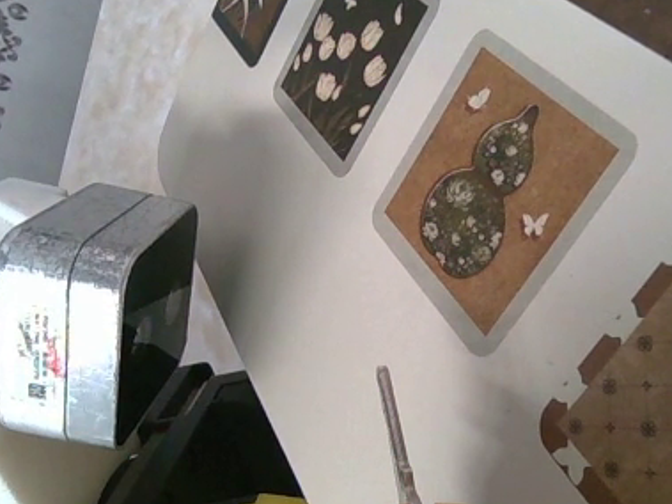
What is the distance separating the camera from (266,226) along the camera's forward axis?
0.157 metres

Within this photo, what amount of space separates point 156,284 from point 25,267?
0.024 meters

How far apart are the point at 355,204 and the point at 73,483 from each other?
0.308ft

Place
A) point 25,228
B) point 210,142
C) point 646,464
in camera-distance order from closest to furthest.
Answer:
point 646,464
point 25,228
point 210,142

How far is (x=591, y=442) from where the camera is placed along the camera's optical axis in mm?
84

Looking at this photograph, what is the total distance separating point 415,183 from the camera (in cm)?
11.9

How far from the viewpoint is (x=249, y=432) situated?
18.4 cm

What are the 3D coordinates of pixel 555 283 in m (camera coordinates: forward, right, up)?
(0.093, 0.030, -0.004)

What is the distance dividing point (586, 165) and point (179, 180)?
13.3 centimetres

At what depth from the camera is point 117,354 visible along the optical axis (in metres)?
0.135

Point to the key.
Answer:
(394, 425)

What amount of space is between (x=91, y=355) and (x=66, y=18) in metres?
0.579

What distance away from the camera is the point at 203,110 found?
0.636 ft

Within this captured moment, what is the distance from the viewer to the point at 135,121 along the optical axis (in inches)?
18.66

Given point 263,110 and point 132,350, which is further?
point 263,110

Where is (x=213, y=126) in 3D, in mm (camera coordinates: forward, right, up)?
(187, -31, 32)

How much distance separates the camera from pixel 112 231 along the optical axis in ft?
0.452

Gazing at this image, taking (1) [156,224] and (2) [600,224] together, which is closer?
(2) [600,224]
